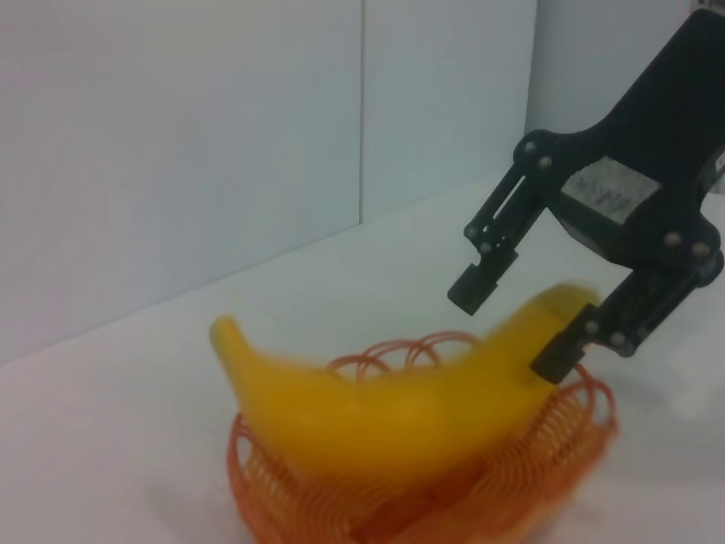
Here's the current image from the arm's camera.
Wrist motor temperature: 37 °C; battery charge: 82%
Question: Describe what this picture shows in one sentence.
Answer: A black two-fingered gripper is positioned at a yellow banana that lies in an orange woven basket on a white surface, with pale panels behind.

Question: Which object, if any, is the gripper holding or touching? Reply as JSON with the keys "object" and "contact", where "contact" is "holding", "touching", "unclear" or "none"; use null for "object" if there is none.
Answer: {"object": "banana", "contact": "unclear"}

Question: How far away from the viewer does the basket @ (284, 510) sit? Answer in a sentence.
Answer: From the lens, the basket @ (284, 510) is about 26.8 centimetres away.

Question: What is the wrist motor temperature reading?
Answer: The wrist motor temperature is 37 °C.

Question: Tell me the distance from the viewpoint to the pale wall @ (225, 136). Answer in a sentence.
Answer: The pale wall @ (225, 136) lies at roughly 50.0 centimetres from the camera.

